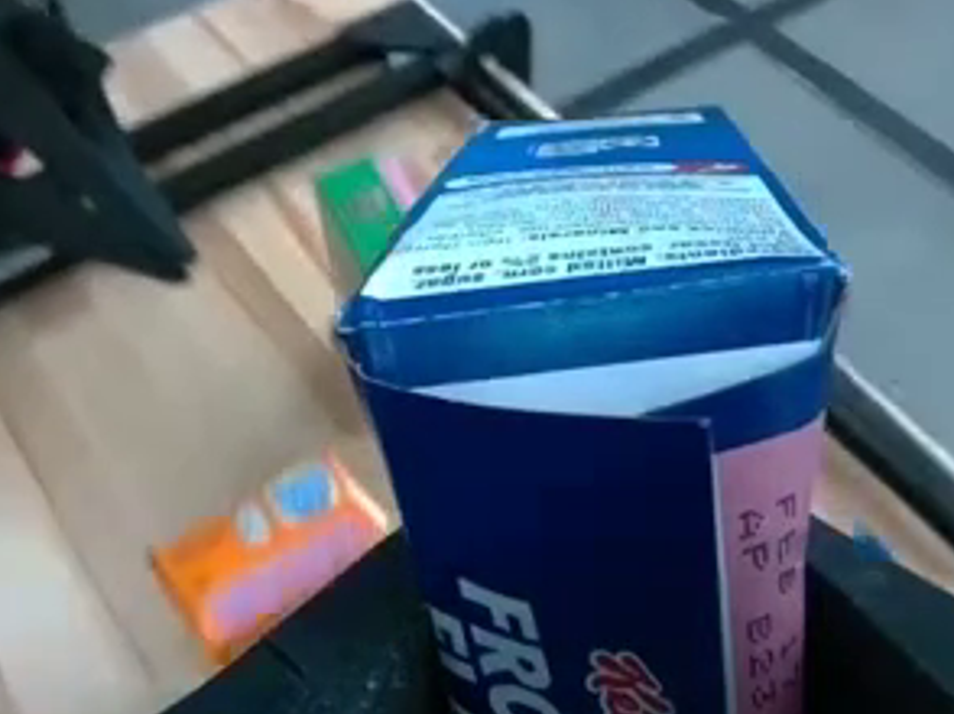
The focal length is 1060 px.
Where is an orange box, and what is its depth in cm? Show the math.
Pixel: (257, 559)
Edge pixels: (183, 612), (354, 483)
Size in the image = √((354 − 183)² + (612 − 483)²) = 214 px
Actual size ≈ 6.8 cm
Distance from the camera = focal length × actual size / size in the image = 1060 × 6.8 / 214 = 33.7 cm
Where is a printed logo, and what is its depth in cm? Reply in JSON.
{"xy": [624, 683], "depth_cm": 8.3}
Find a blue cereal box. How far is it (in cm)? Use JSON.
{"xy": [588, 322], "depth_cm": 7.6}
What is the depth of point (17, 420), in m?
0.572
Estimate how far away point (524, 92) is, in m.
0.712
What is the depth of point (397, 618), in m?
0.079
